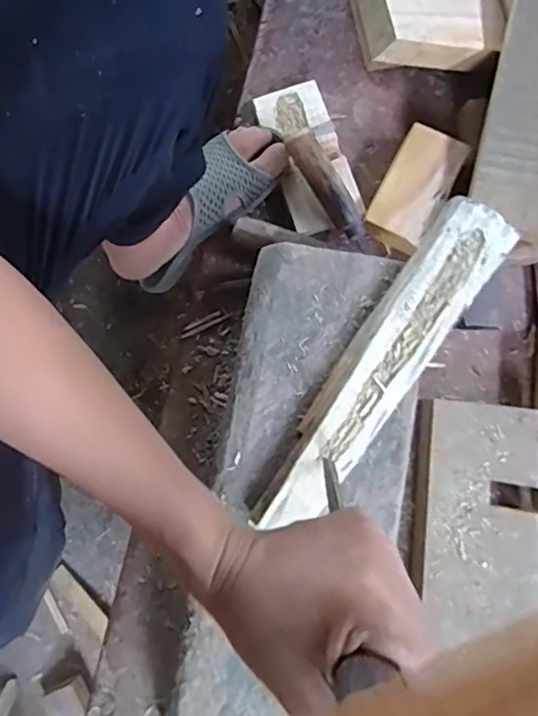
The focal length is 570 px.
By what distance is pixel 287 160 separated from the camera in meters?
0.605

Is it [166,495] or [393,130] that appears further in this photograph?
[393,130]

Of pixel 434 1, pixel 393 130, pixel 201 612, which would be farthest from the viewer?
pixel 393 130

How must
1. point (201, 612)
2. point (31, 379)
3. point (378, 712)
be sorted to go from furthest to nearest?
point (201, 612)
point (31, 379)
point (378, 712)

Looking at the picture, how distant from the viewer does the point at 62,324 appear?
0.269 metres

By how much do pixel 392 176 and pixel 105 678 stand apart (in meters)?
0.587

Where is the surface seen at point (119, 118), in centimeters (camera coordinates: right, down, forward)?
(-7.6, -12.3, 27.2)

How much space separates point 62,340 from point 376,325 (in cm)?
28.6

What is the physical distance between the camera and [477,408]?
61.0cm

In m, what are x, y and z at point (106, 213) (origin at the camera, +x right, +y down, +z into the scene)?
(-0.103, -0.092, 0.345)

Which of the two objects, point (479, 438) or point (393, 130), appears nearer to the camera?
point (479, 438)

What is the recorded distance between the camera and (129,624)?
1.968 feet

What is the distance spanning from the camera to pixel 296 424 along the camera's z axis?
48.3 centimetres

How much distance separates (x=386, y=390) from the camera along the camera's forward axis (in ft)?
1.547

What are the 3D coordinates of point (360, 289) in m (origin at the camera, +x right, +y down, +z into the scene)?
(0.074, -0.061, 0.497)

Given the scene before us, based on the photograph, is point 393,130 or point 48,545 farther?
point 393,130

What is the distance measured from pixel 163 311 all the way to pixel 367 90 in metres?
0.688

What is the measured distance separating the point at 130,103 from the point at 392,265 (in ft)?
0.966

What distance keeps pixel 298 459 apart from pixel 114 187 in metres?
0.250

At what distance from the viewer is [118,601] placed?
1.966ft

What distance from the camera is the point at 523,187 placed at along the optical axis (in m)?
0.598

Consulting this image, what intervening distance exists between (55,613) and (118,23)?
120.8 centimetres

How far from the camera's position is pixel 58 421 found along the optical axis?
0.868ft
